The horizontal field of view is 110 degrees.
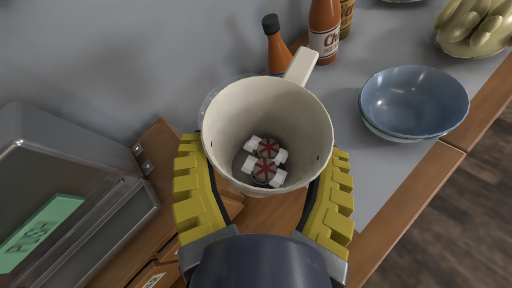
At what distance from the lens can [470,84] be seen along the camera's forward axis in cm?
31.0

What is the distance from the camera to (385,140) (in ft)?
1.031

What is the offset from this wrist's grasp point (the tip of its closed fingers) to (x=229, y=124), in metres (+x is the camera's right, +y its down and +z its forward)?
(-0.026, -0.025, 0.024)

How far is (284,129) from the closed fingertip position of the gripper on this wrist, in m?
0.051

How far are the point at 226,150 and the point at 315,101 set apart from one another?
0.274ft

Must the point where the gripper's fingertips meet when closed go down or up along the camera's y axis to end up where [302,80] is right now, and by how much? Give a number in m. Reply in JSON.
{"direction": "up", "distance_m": 0.056}

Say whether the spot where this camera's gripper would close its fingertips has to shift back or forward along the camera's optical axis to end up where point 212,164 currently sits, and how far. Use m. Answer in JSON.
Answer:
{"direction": "back", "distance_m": 0.025}

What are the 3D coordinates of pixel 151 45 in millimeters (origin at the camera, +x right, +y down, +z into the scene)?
(-169, -160, 294)

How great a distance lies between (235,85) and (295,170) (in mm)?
83

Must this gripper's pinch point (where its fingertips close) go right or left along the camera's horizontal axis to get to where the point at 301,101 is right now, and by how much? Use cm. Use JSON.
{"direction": "right", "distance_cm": 2.7}

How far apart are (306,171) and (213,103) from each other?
0.075m

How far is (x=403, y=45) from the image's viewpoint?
0.380 m

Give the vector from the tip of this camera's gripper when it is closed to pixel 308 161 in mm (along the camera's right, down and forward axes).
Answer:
(32, 3, 7)

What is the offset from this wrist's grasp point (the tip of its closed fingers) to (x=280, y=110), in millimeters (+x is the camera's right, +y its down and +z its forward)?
(15, -37, 26)

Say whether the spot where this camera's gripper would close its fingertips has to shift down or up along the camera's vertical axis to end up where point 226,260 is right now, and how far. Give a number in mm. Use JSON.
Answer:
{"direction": "down", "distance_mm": 24}

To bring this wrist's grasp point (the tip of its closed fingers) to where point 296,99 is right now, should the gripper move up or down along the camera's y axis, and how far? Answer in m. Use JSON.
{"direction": "up", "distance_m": 0.042}

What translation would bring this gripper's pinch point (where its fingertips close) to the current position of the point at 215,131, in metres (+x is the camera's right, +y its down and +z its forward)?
(-0.033, -0.018, 0.005)

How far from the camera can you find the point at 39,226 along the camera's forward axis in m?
0.215

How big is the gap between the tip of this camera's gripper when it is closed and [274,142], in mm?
57
